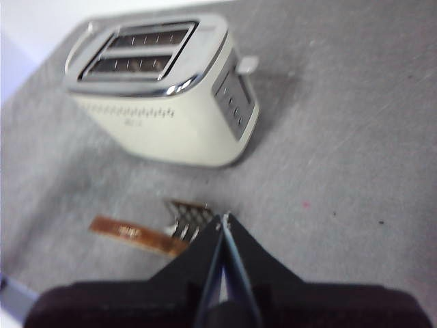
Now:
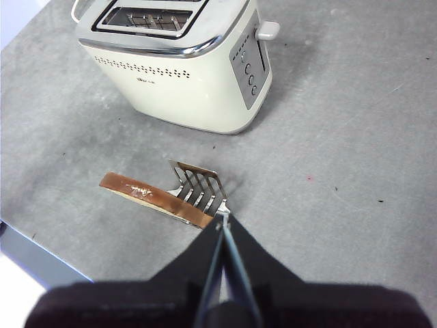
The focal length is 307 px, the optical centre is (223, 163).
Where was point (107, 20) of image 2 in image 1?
[93, 71]
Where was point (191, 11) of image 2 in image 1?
[170, 55]
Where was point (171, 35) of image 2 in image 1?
[153, 77]
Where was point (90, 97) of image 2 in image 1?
[84, 143]
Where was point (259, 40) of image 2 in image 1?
[240, 75]
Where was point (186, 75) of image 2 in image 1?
[171, 114]
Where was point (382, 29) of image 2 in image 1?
[362, 54]
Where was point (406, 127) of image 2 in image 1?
[397, 145]
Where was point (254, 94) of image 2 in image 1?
[241, 126]
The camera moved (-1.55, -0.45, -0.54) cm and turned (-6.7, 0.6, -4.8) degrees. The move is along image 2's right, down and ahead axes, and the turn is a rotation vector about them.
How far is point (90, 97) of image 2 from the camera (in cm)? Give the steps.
In image 1: (84, 143)
Lens distortion: small
With the camera's turn undone = (84, 143) rotated by (6.7, -0.6, 4.8) degrees = (81, 94)
Parallax in x = 81 − 90 = -9 px, too small to triangulate
Depth ≈ 63.6 cm
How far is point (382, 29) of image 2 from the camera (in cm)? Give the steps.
In image 1: (362, 54)
Lens distortion: small
With the camera's turn undone = (362, 54) rotated by (6.7, -0.6, 4.8) degrees = (375, 25)
Parallax in x = 375 − 382 = -7 px, too small to triangulate
Depth ≈ 50.7 cm
